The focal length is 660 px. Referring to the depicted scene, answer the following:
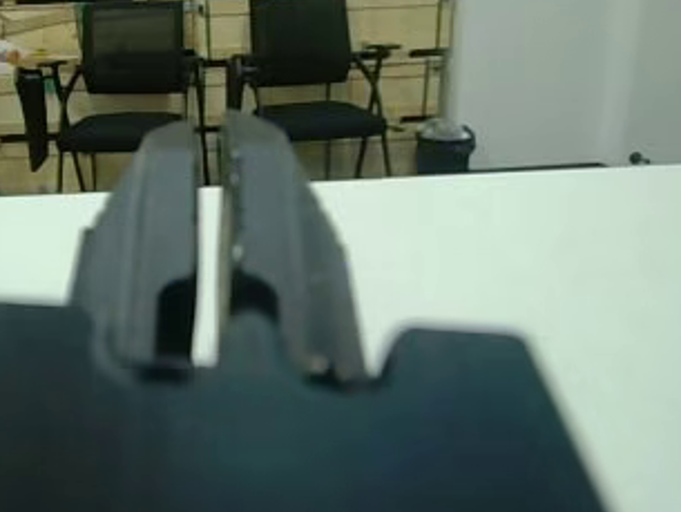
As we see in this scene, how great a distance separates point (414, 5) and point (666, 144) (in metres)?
1.077

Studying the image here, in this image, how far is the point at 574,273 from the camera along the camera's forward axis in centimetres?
47.2

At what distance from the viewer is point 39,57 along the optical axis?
2.441m

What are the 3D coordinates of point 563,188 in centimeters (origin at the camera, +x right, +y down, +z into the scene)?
(19.4, -6.2, 63.9)

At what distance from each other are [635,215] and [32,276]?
46.8cm

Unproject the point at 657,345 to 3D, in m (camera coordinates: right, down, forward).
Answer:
(0.161, 0.045, 0.390)

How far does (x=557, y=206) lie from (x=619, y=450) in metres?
0.318

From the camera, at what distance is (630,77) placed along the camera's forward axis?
8.746ft

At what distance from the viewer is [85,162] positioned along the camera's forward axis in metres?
2.281

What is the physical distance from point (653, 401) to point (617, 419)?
0.025 m

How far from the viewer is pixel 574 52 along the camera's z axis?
2625 mm

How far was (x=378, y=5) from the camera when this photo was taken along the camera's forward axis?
8.793 feet

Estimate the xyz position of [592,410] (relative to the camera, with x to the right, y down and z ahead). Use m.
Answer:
(0.110, 0.068, 0.333)

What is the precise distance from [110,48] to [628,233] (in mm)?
2227

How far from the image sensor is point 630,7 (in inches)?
101.14

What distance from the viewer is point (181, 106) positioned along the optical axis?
8.467 ft

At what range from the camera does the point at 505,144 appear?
2.747 metres
